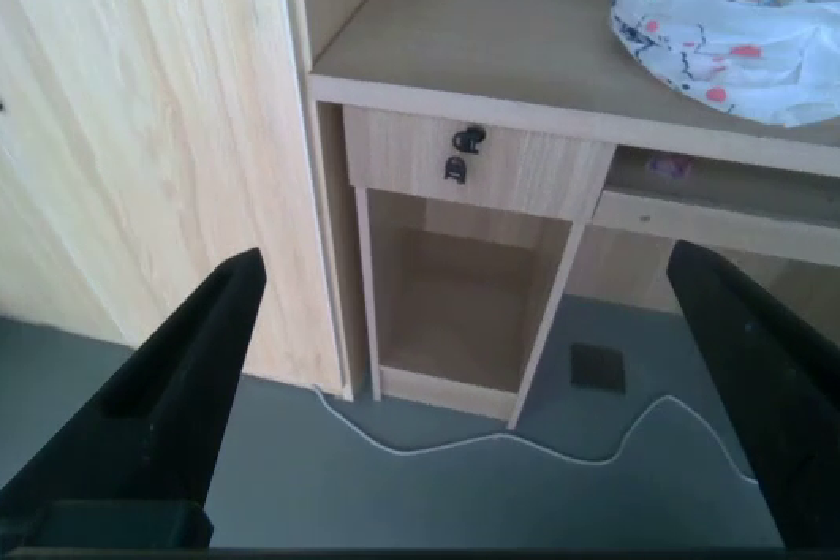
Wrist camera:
1. What's the overall length of the locked drawer? Round it.
around 28 cm
